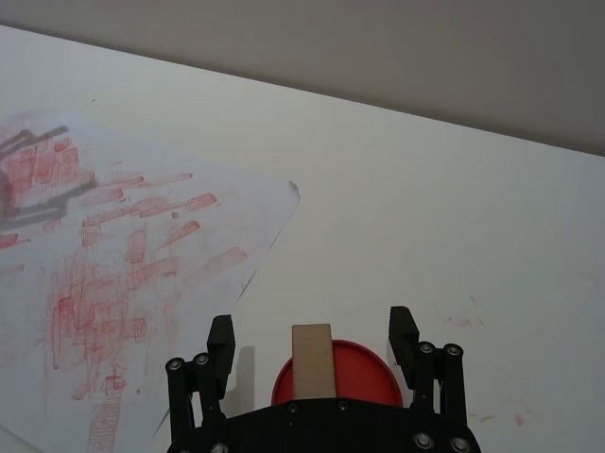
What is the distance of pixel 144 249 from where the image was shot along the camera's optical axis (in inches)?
9.91

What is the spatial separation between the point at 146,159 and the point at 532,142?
1.044ft

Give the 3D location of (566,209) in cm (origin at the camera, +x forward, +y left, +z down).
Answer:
(26.7, -19.0, -1.3)

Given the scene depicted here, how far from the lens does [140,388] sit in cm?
20.1

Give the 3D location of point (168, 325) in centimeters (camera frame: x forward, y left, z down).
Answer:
(22.2, 8.2, 5.9)

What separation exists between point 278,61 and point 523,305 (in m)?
0.288

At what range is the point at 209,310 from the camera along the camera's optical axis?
0.228 m

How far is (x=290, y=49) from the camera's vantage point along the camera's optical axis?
33.8 cm

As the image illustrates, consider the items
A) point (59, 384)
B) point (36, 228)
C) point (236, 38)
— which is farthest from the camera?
point (236, 38)

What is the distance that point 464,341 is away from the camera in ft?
0.713

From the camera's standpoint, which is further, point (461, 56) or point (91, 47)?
point (91, 47)

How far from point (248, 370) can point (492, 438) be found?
0.434 feet

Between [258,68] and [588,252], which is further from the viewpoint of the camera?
[258,68]

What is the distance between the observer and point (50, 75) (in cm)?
36.2

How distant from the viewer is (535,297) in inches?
9.10

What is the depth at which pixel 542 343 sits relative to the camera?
216 mm

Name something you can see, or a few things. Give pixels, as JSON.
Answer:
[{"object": "stamp", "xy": [312, 358]}]

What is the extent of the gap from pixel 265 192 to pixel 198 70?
176 mm
